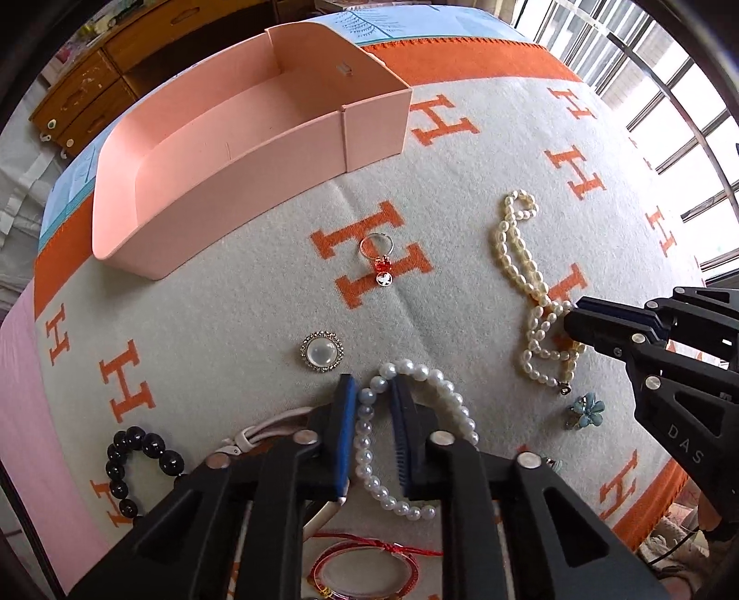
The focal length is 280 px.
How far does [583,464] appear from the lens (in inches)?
4.69

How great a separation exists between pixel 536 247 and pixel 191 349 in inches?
7.84

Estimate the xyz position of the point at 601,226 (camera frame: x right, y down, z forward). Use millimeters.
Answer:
(164, -61, 143)

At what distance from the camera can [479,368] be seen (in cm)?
12.9

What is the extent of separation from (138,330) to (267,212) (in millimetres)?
107

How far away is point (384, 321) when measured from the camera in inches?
5.22

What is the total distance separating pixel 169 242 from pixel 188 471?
0.413 ft

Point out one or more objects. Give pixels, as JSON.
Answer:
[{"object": "barred windows", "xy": [670, 93]}]

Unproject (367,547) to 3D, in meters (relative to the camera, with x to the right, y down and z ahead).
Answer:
(0.000, 0.125, 0.113)

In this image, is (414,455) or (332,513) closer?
(414,455)

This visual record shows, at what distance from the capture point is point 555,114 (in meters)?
0.159

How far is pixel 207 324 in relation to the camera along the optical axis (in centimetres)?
13.2

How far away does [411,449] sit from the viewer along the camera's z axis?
7.4 cm

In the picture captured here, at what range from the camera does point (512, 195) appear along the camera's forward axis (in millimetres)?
142

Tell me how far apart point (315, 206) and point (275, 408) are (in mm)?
104

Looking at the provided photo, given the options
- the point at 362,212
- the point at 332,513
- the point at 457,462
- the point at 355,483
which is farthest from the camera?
the point at 362,212

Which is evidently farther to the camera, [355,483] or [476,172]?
[476,172]

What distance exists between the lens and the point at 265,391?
0.127 m
